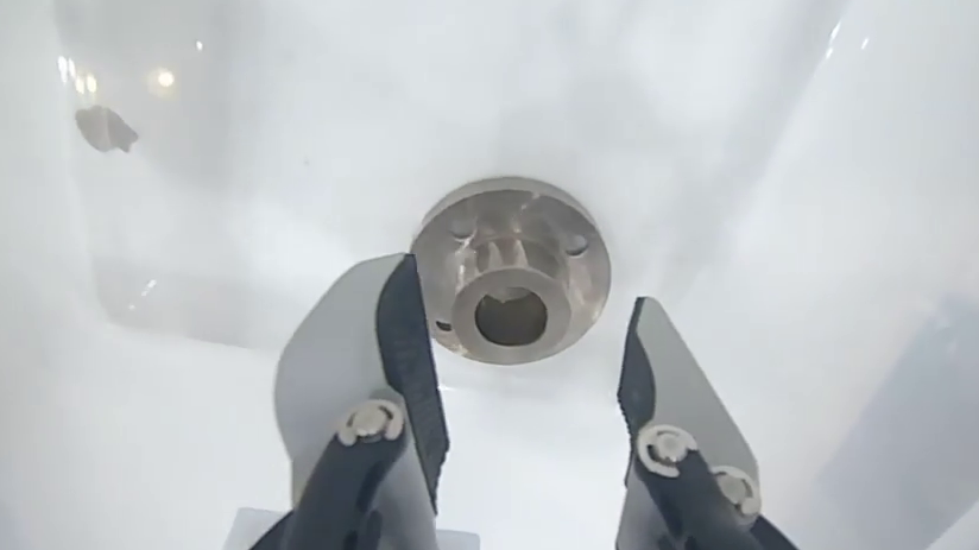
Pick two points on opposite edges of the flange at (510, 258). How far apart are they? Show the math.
Real span ≈ 4.8 cm
Endpoints: (491, 180), (536, 361)
Apparent span = √((536 − 491)² + (361 − 180)²) = 187 px
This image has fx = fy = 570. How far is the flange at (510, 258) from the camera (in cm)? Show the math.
Depth = focal length × real span / apparent span = 570 × 4.8 / 187 = 14.6 cm
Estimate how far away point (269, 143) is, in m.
0.137
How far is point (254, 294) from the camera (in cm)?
15.9
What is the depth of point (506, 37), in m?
0.128
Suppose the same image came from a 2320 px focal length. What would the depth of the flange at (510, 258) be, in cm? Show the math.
Depth = focal length × real span / apparent span = 2320 × 4.8 / 187 = 59.6 cm
